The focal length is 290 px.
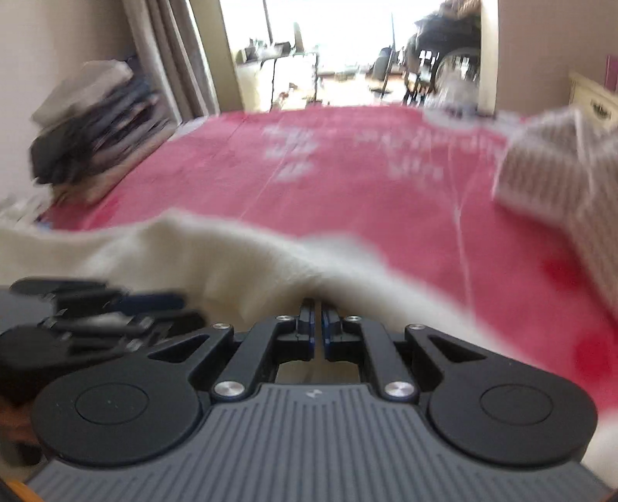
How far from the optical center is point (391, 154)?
0.331 meters

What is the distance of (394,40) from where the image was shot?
2.203 meters

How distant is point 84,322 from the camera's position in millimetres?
123

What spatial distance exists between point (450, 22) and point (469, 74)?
0.336 meters

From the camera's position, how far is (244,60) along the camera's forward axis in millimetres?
1641

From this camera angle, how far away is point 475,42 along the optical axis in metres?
1.128

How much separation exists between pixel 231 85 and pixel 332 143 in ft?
5.194

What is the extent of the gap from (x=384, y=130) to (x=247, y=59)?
175.9 centimetres

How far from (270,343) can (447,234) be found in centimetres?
20.0

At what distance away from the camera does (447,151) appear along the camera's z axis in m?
0.322

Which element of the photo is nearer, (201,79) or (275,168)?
(275,168)

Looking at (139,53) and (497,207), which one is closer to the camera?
(497,207)

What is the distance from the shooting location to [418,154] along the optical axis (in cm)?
32.4

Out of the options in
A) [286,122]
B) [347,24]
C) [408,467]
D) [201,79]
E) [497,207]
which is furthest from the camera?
[347,24]

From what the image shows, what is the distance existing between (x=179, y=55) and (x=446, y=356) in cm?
161.4

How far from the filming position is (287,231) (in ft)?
0.851

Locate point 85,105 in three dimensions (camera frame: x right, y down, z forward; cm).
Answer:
(-38.3, -22.8, 32.3)

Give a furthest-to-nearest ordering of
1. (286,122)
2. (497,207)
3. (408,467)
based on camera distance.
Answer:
(286,122)
(497,207)
(408,467)

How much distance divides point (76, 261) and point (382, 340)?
323 mm

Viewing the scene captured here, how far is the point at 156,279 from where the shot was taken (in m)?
0.219

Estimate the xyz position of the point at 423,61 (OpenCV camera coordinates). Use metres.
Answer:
(0.688, -1.145, 1.473)

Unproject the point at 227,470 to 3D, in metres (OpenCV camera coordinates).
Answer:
(-0.015, 0.038, 0.035)

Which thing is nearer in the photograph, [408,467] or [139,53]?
[408,467]
